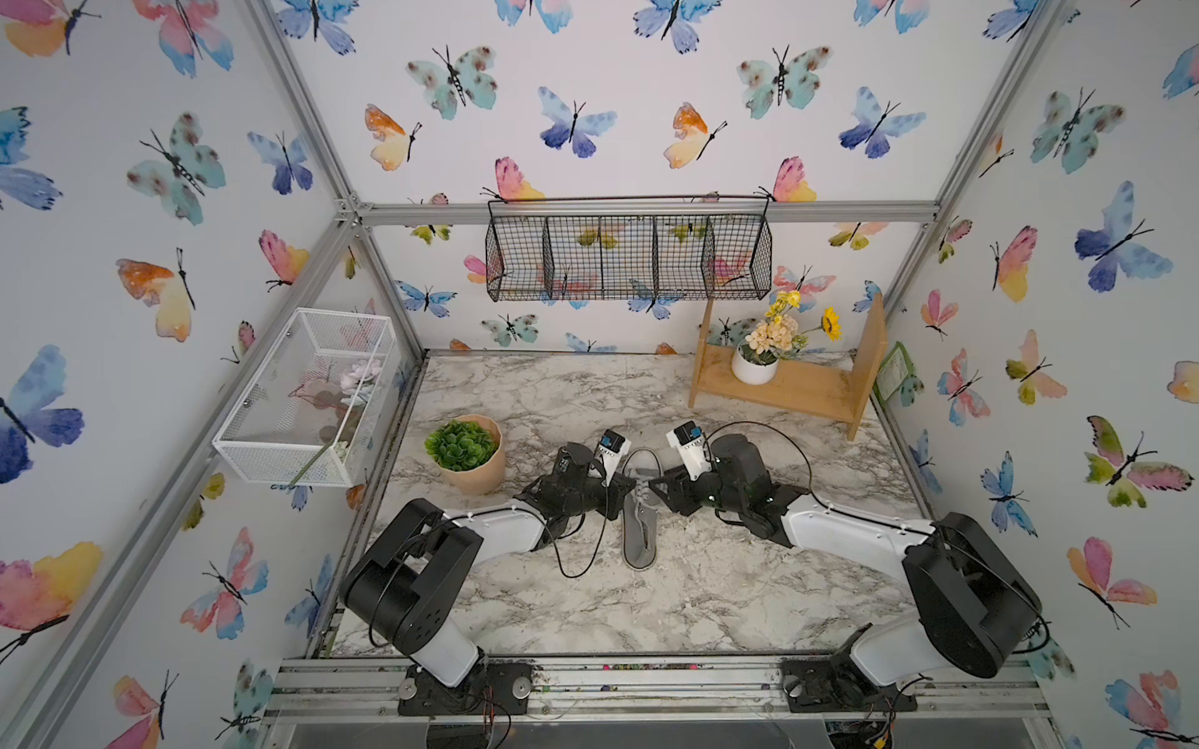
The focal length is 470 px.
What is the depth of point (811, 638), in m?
0.81
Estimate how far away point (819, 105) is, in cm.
82.9
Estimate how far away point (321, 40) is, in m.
0.75
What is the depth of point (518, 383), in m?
1.18
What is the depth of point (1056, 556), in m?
0.70
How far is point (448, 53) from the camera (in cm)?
77.0
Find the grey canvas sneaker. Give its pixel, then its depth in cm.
(639, 521), 89.2 cm
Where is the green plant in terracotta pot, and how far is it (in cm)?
(469, 448), 90.5 cm
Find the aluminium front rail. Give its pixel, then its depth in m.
(296, 691), 0.763 m
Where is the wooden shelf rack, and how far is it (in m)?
(840, 388), 1.065 m
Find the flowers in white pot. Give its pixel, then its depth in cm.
(779, 336), 92.4 cm
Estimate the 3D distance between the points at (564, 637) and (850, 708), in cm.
46.0
